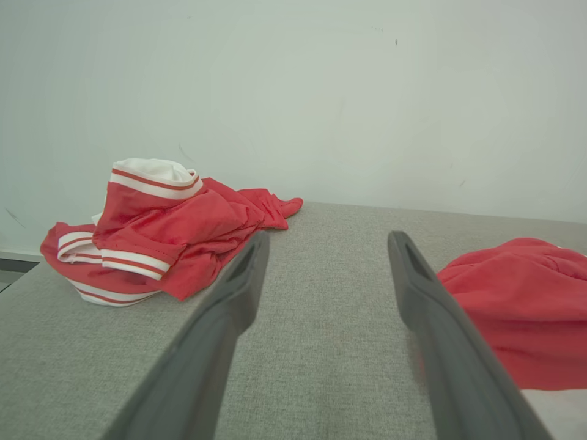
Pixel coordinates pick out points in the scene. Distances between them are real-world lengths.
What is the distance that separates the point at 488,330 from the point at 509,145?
52.3 cm

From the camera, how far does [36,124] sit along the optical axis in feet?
2.159

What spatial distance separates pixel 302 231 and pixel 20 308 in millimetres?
284

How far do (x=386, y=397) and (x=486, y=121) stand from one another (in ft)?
1.839

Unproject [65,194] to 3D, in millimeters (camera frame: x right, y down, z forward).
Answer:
(-519, -58, 720)

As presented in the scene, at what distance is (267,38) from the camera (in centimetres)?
54.0

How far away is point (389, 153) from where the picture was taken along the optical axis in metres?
0.590

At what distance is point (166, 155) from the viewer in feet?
2.143

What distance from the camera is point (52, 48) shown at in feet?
1.942

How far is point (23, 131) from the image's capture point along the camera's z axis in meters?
0.666

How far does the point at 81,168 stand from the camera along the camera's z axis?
68.8cm

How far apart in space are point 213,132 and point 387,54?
36.1cm

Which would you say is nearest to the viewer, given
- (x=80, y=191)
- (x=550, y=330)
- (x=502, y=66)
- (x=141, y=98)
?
(x=550, y=330)

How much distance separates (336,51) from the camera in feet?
1.744

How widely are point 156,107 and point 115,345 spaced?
1.680 feet

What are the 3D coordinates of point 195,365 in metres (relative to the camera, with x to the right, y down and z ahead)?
(-0.021, 0.031, 0.064)

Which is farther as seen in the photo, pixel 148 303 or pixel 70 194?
pixel 70 194

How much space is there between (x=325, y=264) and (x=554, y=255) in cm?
20.9

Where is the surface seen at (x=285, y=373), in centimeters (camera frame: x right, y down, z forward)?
(-0.6, 11.0, 20.8)

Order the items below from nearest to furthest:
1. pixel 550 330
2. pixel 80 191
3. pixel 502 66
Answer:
1. pixel 550 330
2. pixel 502 66
3. pixel 80 191

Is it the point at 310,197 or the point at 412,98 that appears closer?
the point at 412,98

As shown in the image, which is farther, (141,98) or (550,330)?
(141,98)

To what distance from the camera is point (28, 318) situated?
0.267m
